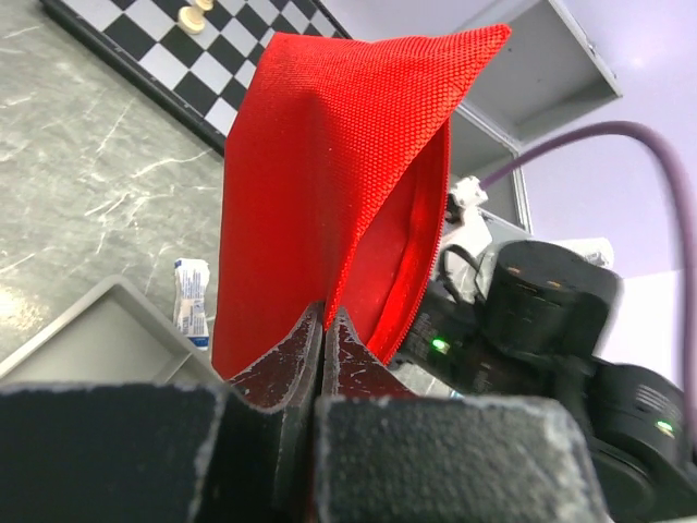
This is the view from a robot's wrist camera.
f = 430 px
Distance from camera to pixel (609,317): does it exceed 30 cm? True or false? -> False.
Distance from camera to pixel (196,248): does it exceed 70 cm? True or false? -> False.
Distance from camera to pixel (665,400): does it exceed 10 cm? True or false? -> True.
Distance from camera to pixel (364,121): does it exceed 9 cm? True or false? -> True.
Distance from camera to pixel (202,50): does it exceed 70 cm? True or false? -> False.
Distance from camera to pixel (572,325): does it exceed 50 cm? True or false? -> False.
